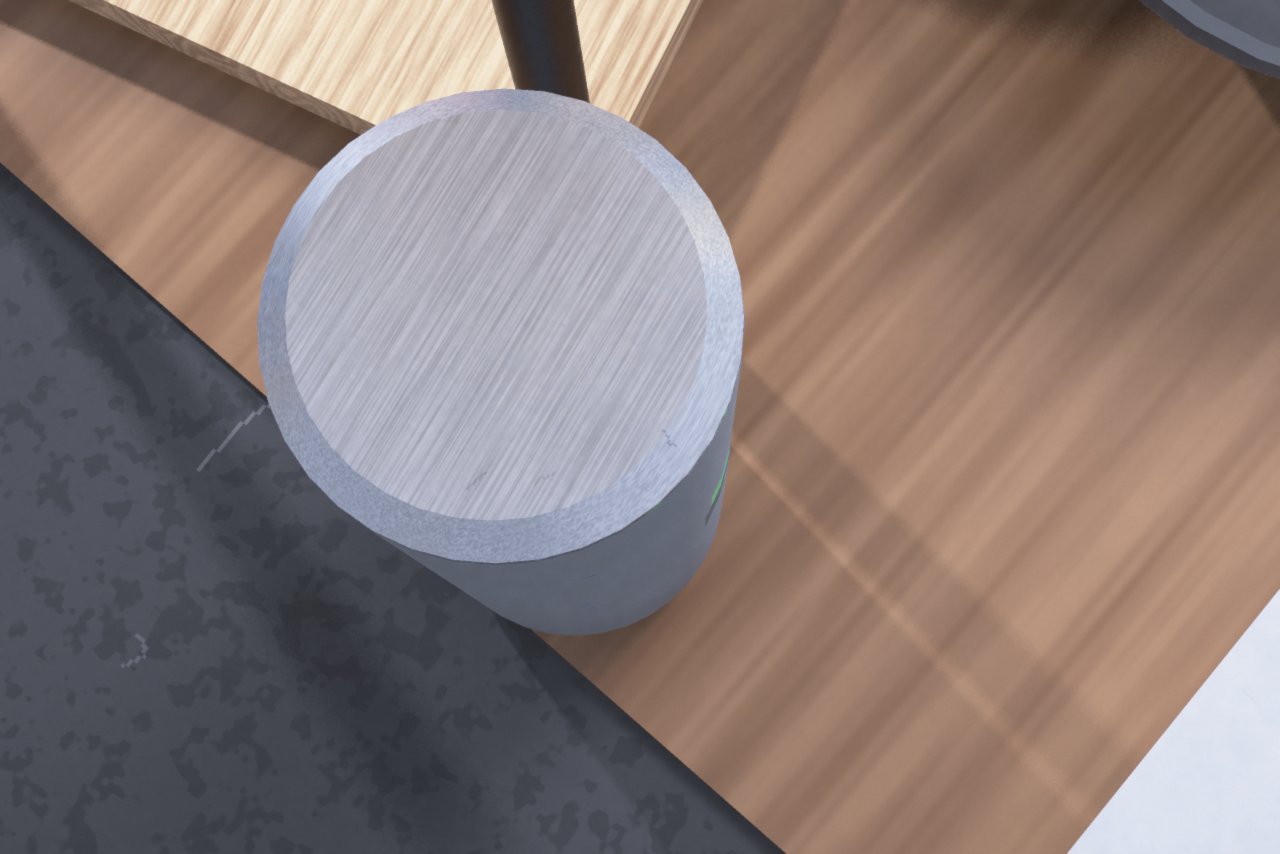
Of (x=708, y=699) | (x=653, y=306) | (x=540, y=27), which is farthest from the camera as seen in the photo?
(x=708, y=699)

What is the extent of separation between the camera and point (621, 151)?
0.18 metres

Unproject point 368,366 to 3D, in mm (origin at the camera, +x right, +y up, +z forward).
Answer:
(-29, 6, 179)

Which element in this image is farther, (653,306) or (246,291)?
(246,291)

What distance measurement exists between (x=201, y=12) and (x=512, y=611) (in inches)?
5.43

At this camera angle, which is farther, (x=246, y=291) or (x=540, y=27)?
(x=246, y=291)

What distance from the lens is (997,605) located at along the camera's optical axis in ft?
1.00

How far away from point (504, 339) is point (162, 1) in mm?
174

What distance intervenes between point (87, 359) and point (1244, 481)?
216 millimetres

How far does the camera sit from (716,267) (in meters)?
0.18

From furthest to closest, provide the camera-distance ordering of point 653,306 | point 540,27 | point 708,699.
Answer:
1. point 708,699
2. point 540,27
3. point 653,306

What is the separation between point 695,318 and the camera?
179 mm

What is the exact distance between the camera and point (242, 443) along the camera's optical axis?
0.32m

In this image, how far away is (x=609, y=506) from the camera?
0.18m

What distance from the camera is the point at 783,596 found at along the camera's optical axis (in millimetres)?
307

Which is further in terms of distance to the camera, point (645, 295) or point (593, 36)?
point (593, 36)

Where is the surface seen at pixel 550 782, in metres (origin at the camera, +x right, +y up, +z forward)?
(-0.016, -0.064, 0.304)

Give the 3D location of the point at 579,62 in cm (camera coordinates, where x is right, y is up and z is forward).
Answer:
(-0.8, 5.0, 23.3)

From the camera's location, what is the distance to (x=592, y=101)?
0.31 metres

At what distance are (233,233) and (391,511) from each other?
16.0 cm

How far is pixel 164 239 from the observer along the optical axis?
32.3cm

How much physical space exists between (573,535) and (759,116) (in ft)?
0.54

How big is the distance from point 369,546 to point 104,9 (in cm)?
11.6
